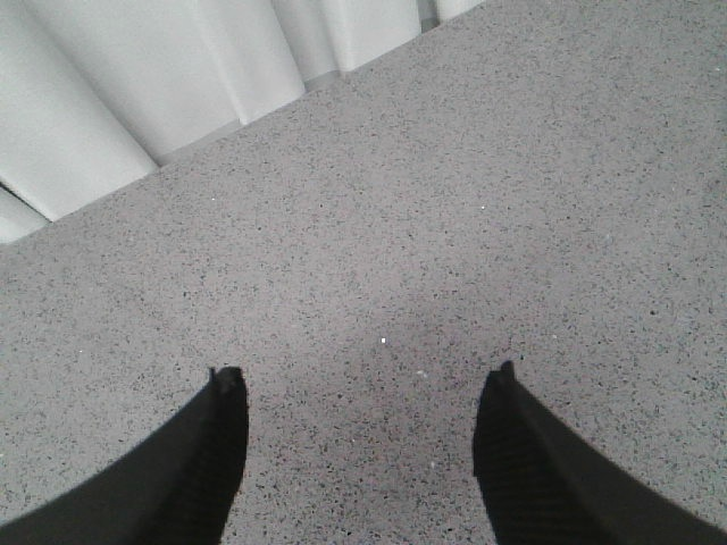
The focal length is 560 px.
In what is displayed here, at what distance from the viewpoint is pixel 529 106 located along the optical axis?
509 millimetres

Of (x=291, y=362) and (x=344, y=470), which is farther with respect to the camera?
(x=291, y=362)

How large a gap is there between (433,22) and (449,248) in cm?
25.8

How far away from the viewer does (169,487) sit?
71 millimetres

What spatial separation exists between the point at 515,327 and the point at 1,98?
400 millimetres

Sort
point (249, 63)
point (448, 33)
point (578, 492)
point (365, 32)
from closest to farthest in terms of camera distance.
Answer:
point (578, 492) → point (249, 63) → point (365, 32) → point (448, 33)

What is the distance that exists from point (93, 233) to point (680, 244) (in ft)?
1.594

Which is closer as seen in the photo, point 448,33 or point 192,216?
point 192,216

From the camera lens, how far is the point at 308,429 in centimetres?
40.0

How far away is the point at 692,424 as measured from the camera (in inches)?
14.66

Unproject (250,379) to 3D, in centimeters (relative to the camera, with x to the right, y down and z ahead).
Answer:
(-8.6, 9.8, 42.2)

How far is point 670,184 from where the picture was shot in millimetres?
455

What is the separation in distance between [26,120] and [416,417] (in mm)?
356

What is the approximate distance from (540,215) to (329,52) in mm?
248

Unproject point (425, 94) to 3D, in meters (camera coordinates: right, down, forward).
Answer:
(0.057, -0.146, 0.529)

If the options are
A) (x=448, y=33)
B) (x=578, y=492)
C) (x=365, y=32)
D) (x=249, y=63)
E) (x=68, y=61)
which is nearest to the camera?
(x=578, y=492)

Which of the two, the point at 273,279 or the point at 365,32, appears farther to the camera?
the point at 365,32

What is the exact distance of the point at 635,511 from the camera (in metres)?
0.069

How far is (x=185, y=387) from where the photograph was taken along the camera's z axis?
42.5cm

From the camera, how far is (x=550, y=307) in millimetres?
420

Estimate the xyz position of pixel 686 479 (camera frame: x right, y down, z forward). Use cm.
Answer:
(20.4, 14.6, 35.8)

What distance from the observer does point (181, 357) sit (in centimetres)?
43.7

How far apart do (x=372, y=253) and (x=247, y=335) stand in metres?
0.119
